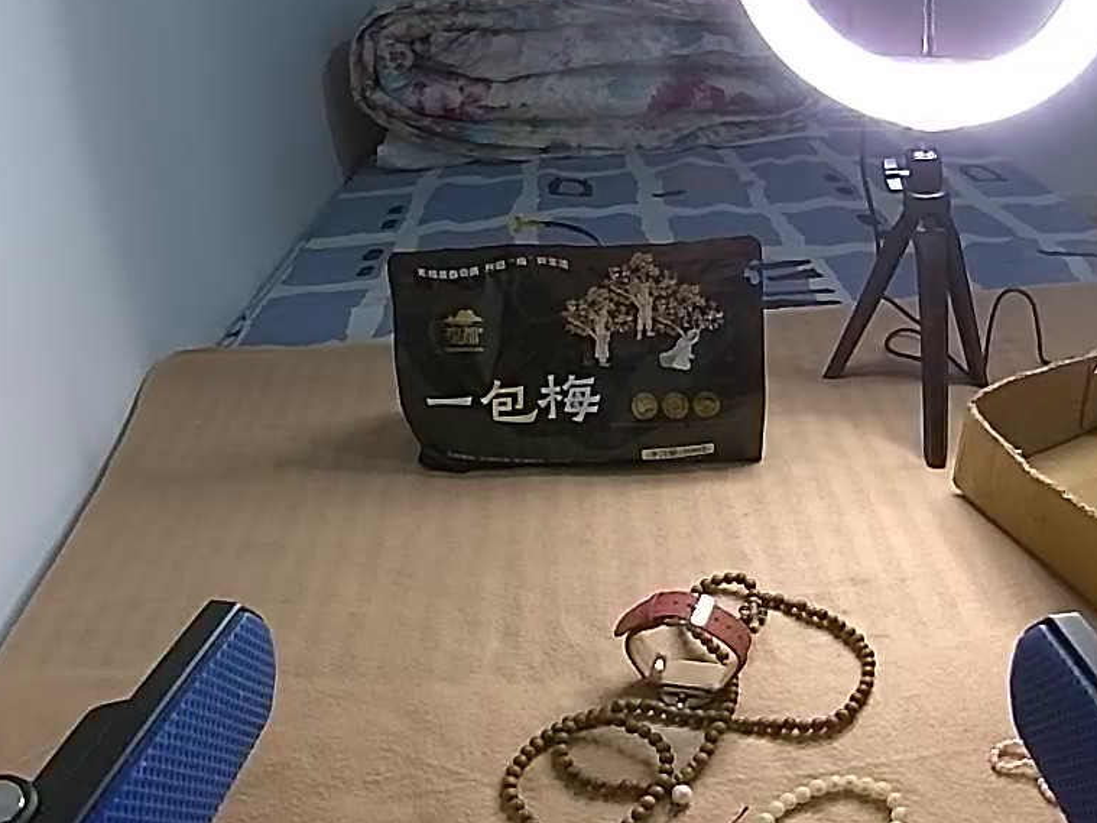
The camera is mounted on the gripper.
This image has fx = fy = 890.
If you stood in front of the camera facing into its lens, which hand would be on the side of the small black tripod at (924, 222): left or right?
left
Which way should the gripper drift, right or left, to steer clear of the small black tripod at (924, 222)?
left
